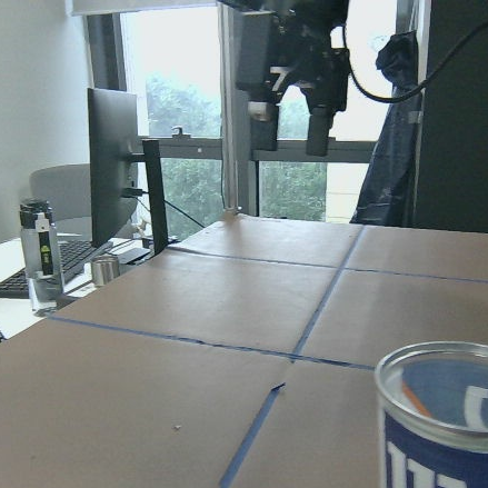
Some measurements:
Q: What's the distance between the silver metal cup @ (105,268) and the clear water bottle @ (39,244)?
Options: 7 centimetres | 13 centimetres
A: 13 centimetres
